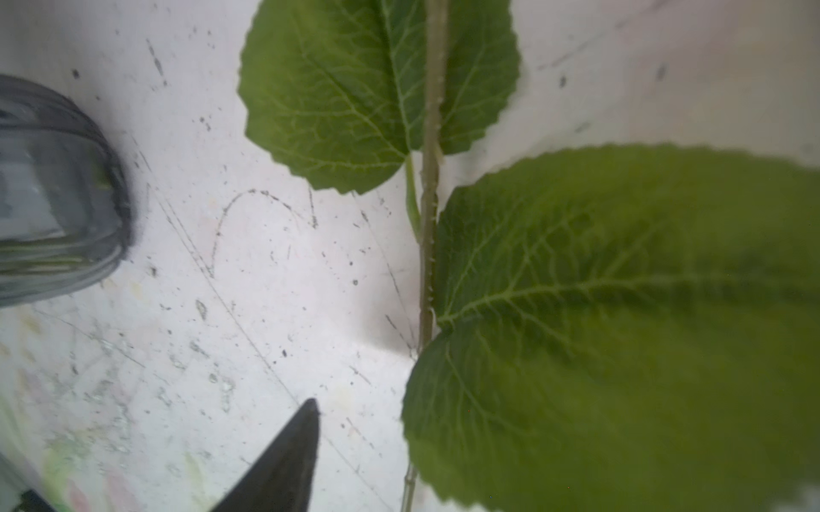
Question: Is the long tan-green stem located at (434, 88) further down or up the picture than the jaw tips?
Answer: Up.

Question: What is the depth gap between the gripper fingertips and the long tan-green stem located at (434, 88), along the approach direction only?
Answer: 18mm.

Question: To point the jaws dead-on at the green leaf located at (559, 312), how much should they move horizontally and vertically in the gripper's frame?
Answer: 27mm to the right and 55mm up.

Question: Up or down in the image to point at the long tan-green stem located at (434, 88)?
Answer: Up.

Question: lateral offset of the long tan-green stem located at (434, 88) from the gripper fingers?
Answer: 6mm to the right.

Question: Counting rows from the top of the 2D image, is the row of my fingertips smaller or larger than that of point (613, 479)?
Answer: Smaller.

